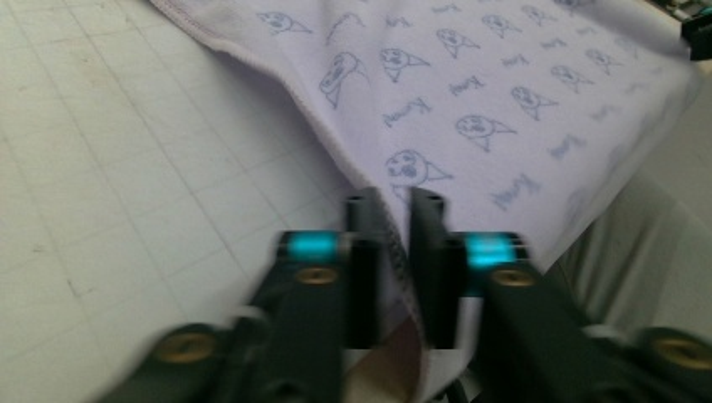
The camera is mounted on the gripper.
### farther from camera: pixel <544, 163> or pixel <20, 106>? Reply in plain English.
That's pixel <544, 163>.

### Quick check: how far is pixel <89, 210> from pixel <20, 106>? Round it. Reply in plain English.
I'd say 2 inches.

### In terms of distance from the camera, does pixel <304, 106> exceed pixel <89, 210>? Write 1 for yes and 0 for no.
1

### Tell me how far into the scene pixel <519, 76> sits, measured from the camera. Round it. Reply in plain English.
Roughly 9 inches from the viewpoint.

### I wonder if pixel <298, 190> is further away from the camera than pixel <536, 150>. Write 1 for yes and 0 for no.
0

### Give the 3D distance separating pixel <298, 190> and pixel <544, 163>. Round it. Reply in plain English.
Approximately 5 inches.

